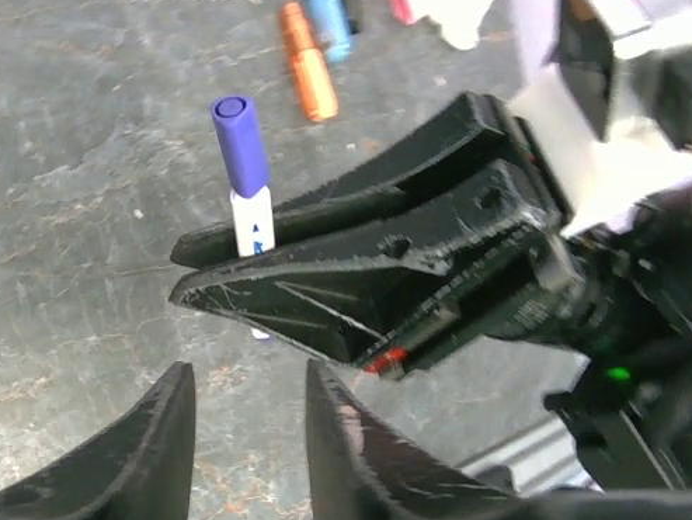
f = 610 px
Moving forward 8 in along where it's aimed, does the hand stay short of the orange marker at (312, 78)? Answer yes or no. yes
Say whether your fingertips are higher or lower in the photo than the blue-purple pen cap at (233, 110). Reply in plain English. In the photo, the fingertips appear lower than the blue-purple pen cap at (233, 110).
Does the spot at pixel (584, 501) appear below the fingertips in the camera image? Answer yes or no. Yes.
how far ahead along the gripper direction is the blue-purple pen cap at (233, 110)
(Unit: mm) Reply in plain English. Along the gripper's pointing direction, the blue-purple pen cap at (233, 110) lies ahead of the fingertips by 69 mm.
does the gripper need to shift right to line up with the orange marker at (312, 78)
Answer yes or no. yes
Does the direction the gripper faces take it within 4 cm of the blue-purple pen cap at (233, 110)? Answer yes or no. yes
